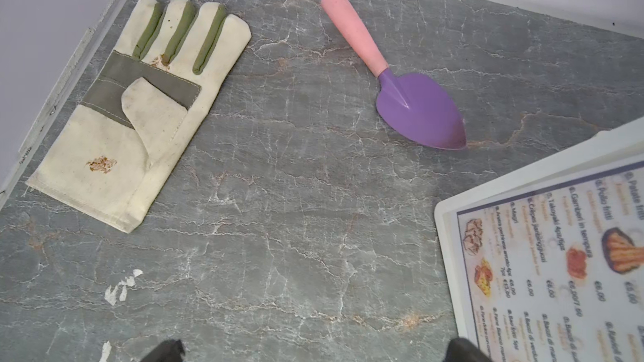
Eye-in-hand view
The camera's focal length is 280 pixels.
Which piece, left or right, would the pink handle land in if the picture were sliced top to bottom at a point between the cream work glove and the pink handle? right
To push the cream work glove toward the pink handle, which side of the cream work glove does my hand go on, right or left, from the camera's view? left
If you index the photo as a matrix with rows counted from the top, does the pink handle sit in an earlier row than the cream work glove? yes
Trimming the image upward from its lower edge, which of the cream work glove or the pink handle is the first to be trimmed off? the cream work glove
